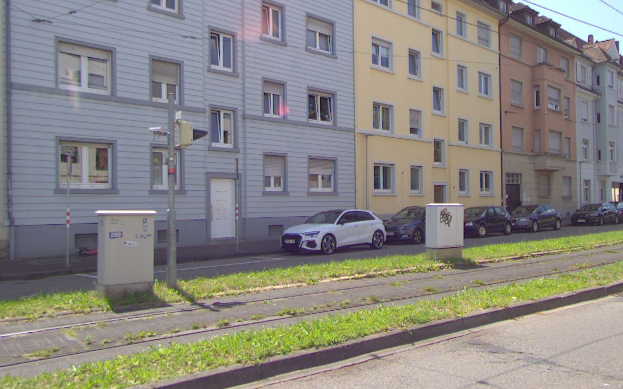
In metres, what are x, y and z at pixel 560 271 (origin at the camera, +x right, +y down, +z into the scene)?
(4.94, 1.47, 10.22)

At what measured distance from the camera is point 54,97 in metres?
15.4

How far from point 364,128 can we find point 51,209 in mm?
14623

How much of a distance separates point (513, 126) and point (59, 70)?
30.1m

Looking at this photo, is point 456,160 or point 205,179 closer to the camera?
point 205,179

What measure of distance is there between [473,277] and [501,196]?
26.0 meters

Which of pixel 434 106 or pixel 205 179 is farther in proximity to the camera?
pixel 434 106

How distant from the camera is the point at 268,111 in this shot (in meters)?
21.3

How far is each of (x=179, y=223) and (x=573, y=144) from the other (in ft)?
122

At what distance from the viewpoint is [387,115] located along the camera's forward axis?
2663cm

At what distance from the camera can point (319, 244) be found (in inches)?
649

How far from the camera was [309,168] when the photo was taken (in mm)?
22812

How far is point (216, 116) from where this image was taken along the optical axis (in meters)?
19.6

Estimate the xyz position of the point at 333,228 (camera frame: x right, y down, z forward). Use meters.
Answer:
(0.73, 1.08, 16.92)

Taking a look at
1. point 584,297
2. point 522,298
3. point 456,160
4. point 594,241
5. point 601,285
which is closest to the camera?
point 522,298

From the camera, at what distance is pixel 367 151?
25.3 m

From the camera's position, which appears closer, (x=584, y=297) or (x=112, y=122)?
(x=584, y=297)

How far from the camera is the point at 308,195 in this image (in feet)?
73.7

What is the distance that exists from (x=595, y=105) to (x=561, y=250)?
118 ft

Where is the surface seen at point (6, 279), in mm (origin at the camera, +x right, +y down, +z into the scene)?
(-7181, 1924, 12103)

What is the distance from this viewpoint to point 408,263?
39.8ft

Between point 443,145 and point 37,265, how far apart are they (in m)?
22.9

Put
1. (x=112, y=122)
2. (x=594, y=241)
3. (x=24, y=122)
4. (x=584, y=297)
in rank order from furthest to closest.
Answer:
1. (x=594, y=241)
2. (x=112, y=122)
3. (x=24, y=122)
4. (x=584, y=297)
